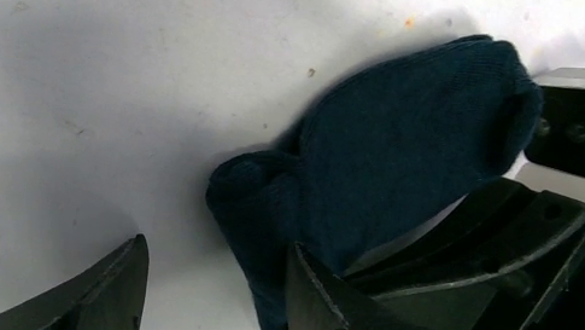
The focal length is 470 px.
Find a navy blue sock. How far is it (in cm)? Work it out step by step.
Position in the image: (432, 123)
Opposite edges: (245, 273), (505, 42)
Span in the image = sqrt((505 - 245)**2 + (273 - 42)**2) = 348 px
Real span ~ 12.9 cm
Distance from the camera = focal length * real span / span in the image = 470 * 12.9 / 348 = 17.4 cm
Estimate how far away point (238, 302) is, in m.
0.19
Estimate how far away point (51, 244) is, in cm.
13.7
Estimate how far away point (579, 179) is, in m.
0.21
